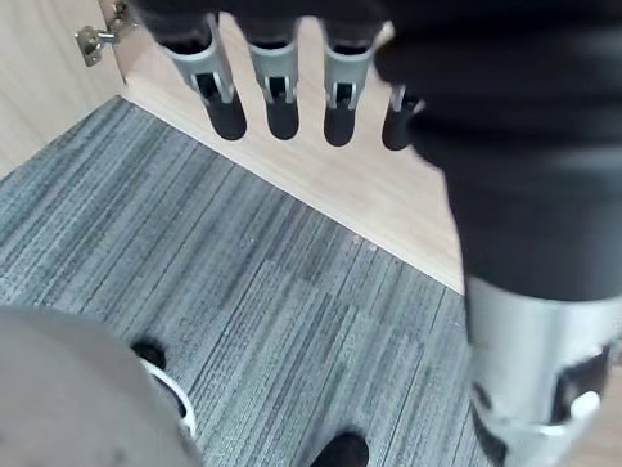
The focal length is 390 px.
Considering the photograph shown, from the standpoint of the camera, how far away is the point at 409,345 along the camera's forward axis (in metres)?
0.645

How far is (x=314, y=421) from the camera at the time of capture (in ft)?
1.906

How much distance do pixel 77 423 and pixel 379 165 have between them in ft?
1.923

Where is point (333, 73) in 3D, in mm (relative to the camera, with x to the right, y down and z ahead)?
(7, -48, 116)

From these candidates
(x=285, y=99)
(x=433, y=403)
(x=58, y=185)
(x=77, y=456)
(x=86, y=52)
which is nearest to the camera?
(x=77, y=456)

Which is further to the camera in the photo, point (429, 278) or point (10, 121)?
point (429, 278)

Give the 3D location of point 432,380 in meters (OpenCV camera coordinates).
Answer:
(0.203, 0.244, 0.644)

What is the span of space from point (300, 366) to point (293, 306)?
88mm

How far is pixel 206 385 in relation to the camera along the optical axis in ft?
1.815

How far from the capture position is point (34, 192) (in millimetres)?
543

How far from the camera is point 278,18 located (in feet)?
0.204

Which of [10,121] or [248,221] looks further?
[248,221]

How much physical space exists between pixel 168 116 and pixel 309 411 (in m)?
0.484

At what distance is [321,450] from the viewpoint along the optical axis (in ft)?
1.889

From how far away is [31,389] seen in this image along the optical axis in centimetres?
8.4

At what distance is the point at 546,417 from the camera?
0.061 metres

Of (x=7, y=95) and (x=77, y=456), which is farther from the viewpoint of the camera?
(x=7, y=95)

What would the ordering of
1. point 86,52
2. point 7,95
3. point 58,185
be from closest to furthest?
point 7,95 < point 86,52 < point 58,185

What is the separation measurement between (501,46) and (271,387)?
59.6 cm

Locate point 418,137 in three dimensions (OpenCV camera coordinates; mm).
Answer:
(16, -14, 57)

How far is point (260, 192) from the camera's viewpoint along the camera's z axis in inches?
24.72

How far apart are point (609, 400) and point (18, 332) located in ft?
2.283

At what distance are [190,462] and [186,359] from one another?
485 mm
